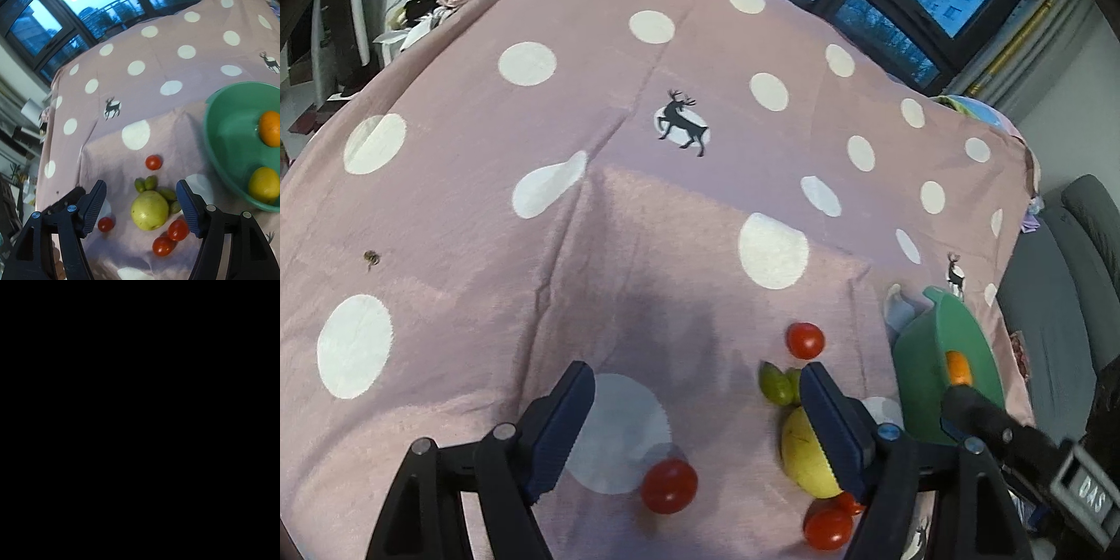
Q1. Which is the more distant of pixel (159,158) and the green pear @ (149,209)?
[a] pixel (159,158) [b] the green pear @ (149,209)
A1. a

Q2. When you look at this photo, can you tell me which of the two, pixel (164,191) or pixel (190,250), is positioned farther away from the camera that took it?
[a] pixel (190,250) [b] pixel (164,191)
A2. b

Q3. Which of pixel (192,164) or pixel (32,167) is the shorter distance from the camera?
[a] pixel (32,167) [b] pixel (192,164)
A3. b

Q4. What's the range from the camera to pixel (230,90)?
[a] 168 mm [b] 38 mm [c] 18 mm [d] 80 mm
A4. a

